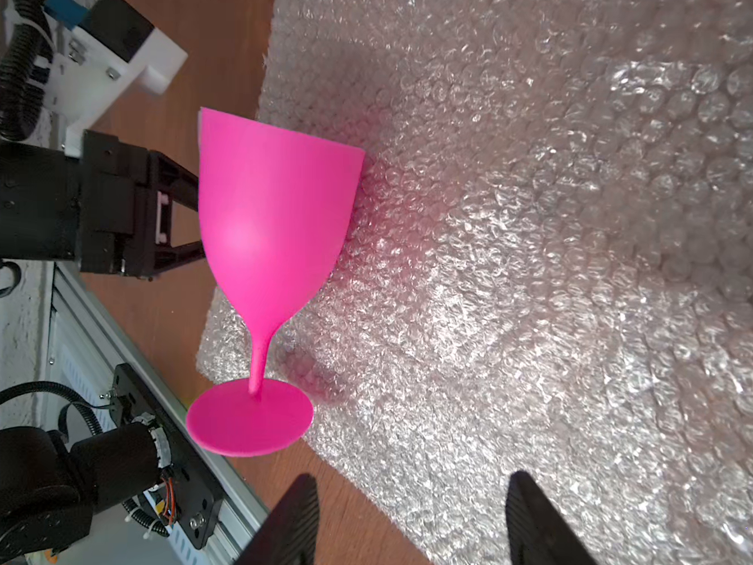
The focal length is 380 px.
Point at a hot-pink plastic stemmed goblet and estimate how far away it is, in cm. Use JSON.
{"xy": [277, 177], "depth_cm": 17.6}
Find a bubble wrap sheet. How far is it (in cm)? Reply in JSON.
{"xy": [648, 292], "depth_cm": 15.4}
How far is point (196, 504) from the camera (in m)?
0.354
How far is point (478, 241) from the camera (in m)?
0.188
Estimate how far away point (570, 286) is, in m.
0.169
